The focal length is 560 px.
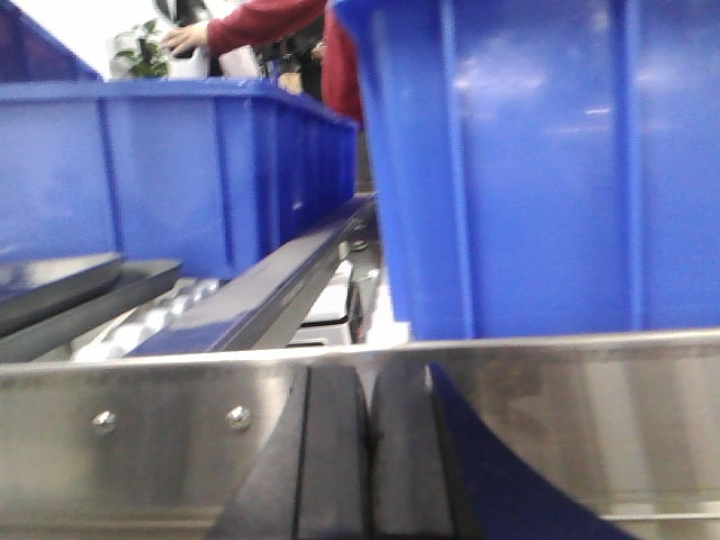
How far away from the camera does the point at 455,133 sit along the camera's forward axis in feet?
0.693

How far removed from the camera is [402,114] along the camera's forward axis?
21.7 cm

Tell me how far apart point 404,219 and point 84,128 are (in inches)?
14.48

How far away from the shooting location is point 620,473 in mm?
199

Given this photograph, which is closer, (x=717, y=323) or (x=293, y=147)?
(x=717, y=323)

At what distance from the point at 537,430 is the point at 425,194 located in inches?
3.88

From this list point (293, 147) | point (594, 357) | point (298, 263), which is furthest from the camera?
point (293, 147)

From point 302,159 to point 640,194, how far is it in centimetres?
45.3

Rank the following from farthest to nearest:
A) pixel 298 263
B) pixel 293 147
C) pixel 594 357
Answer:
1. pixel 293 147
2. pixel 298 263
3. pixel 594 357

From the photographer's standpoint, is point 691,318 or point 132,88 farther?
point 132,88

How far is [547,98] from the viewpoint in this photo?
0.208m

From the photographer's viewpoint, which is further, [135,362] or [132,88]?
[132,88]

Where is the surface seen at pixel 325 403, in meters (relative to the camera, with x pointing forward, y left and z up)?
(0.095, 0.006, -0.026)

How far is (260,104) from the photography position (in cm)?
47.6

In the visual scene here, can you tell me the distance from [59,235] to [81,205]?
39 millimetres

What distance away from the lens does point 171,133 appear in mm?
472

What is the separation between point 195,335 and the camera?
0.836ft

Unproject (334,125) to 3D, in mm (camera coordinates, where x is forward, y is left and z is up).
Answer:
(835, 39, 194)

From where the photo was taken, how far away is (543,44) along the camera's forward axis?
203mm

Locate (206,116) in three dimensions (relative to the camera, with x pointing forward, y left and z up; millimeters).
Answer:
(465, 130, 115)

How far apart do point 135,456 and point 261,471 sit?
16.1 centimetres

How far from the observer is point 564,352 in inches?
8.00

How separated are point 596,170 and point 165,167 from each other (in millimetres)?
377
